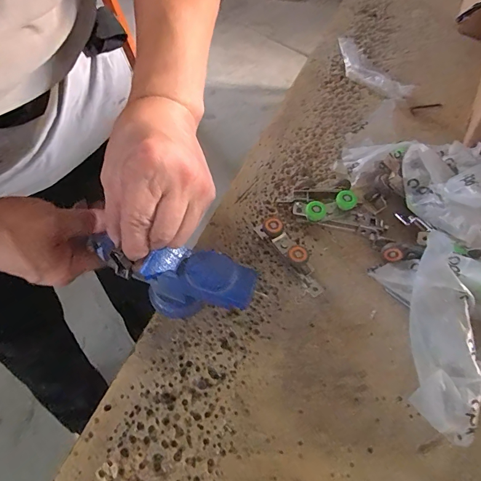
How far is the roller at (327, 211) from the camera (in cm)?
41.4
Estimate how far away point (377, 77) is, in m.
0.569
